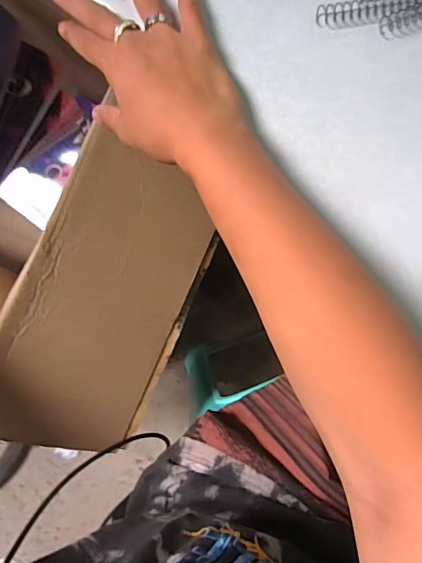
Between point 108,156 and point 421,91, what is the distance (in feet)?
0.97

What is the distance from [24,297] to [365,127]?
1.137ft

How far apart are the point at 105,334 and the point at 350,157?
325 millimetres

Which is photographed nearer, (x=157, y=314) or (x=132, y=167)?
(x=132, y=167)

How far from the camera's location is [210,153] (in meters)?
0.25

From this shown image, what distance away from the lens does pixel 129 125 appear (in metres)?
0.29

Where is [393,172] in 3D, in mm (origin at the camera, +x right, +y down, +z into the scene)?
(131, -79, 288)

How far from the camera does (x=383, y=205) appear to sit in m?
0.29

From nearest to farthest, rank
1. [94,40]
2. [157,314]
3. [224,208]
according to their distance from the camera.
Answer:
[224,208], [94,40], [157,314]

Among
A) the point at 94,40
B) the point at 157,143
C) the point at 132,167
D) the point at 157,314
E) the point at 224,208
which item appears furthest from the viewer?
the point at 157,314

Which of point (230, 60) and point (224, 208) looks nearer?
point (224, 208)

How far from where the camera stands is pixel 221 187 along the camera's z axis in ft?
0.80

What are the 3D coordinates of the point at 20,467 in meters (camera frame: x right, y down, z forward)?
(-0.454, 0.452, 1.137)

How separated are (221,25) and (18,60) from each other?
0.24 metres

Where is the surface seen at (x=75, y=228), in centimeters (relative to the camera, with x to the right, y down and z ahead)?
(-13.0, -5.4, 44.7)

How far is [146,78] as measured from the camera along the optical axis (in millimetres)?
270

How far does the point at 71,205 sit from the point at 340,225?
27.2 cm

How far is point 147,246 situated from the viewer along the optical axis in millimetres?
489

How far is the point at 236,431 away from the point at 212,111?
0.29 metres

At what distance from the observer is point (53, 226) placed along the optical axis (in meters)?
0.44

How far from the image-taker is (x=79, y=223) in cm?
44.8

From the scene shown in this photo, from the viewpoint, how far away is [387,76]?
0.953 feet
